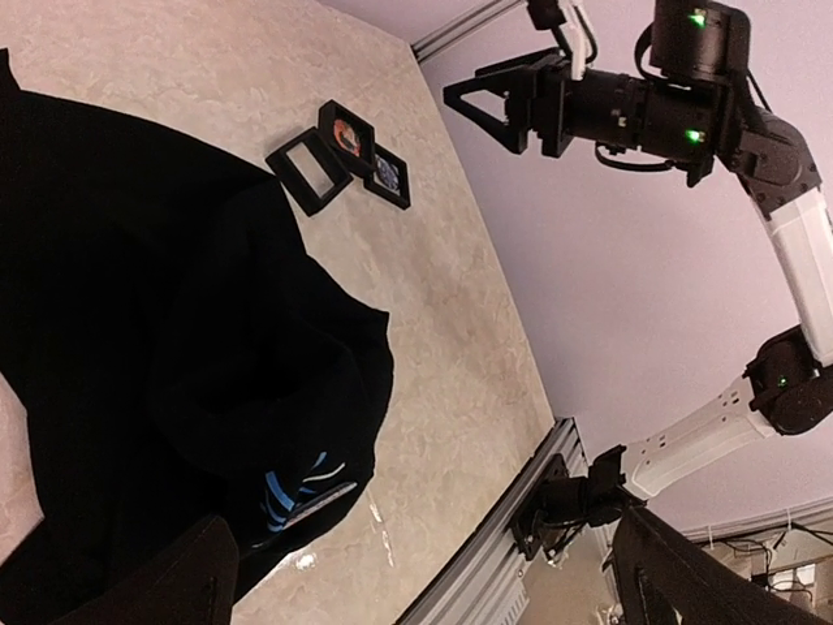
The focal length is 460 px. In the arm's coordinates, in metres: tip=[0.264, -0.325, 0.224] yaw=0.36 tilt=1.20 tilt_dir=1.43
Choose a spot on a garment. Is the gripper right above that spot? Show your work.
Garment: at (186, 361)
Going straight down, the gripper lands at: (131, 513)
Offset right in the picture ≈ 0.001 m
Offset up in the picture ≈ 0.086 m
Picture right, in the arm's axes = (cos(yaw), sin(yaw)) = (cos(0.36), sin(0.36)) = (0.936, 0.352)
Picture up, in the arm's axes = (-sin(yaw), cos(yaw)) = (-0.352, 0.936)
Move = offset right · picture right + offset up · picture up = 0.001 · (0.936, 0.352) + 0.086 · (-0.352, 0.936) = (-0.029, 0.081) m
New position = tip + move = (0.264, -0.325) + (-0.029, 0.081) = (0.235, -0.244) m
Length of the move = √((-0.029)² + 0.081²) = 0.086 m
Lined up (within 0.02 m)? 0.086 ≥ 0.02, so no
